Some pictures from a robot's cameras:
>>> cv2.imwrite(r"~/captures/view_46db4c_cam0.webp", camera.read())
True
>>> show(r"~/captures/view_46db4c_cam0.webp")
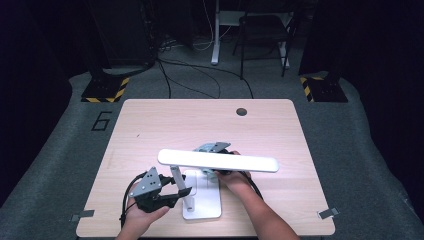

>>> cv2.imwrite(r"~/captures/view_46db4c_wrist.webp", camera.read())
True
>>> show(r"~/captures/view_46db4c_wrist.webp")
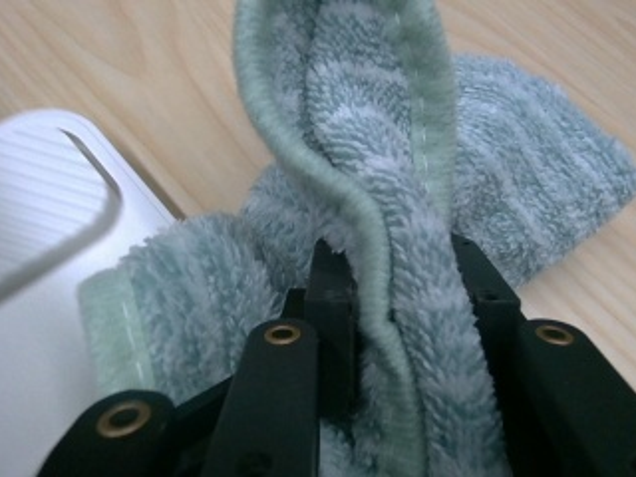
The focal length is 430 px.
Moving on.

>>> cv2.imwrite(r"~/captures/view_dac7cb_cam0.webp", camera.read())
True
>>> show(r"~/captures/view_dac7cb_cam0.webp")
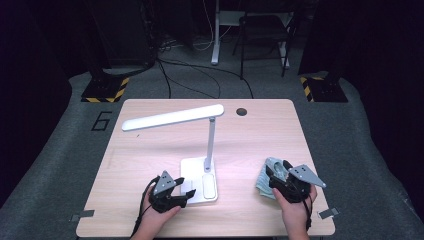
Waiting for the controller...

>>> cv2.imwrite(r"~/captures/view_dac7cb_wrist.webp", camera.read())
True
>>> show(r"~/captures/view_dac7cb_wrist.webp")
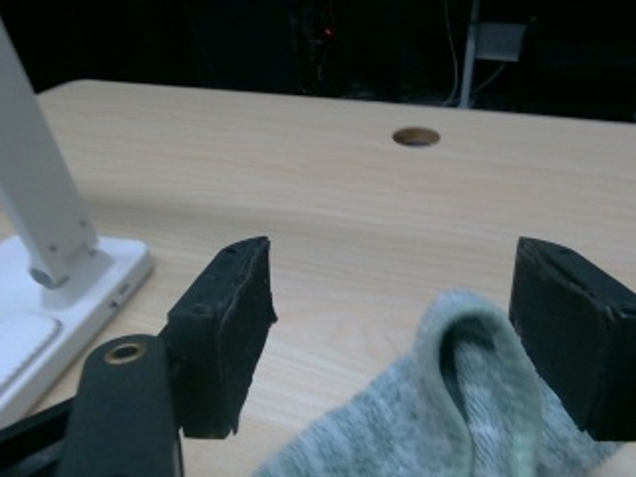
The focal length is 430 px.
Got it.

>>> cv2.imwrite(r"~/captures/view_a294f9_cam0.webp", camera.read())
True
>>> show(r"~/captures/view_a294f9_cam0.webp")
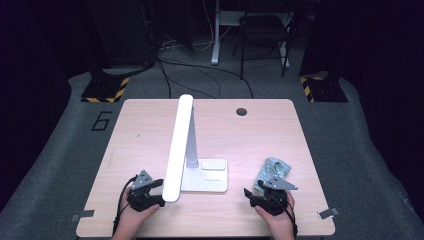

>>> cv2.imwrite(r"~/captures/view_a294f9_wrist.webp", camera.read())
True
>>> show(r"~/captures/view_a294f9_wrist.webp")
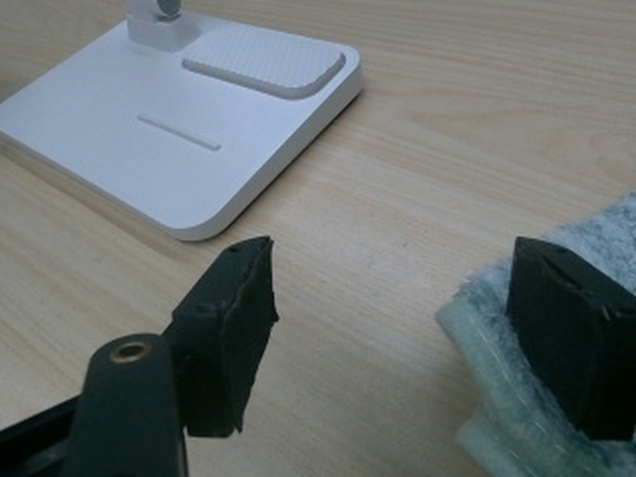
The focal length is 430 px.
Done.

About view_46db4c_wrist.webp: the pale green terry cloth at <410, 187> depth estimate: 0.065 metres
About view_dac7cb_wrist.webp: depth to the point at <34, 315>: 0.261 metres
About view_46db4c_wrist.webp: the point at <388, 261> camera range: 0.064 metres
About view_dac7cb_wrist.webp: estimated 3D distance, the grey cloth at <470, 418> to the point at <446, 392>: 0.015 metres
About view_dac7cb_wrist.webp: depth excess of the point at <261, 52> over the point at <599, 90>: 0.300 metres
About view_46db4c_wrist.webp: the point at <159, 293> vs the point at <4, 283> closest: the point at <159, 293>
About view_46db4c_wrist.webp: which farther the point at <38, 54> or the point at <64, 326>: the point at <38, 54>
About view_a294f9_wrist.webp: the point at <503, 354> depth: 0.087 metres
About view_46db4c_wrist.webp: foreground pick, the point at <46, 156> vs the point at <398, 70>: the point at <398, 70>
